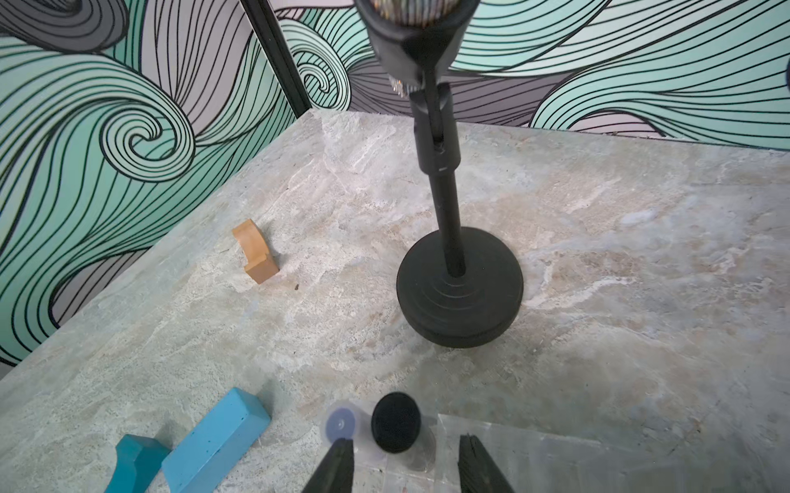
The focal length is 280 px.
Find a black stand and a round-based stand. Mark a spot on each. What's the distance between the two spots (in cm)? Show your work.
Black stand: pixel (459, 284), depth ≈ 21.9 cm
Round-based stand: pixel (462, 310), depth ≈ 20.9 cm
Difference across the image ≈ 1.7 cm
Depth difference = 21.9 - 20.9 = 1.0 cm
Total distance = sqrt(difference across the image^2 + depth difference^2) = sqrt(1.7^2 + 1.0^2) = 2.0 cm
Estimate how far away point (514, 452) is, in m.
0.172
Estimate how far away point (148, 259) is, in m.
0.317
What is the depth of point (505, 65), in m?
0.327
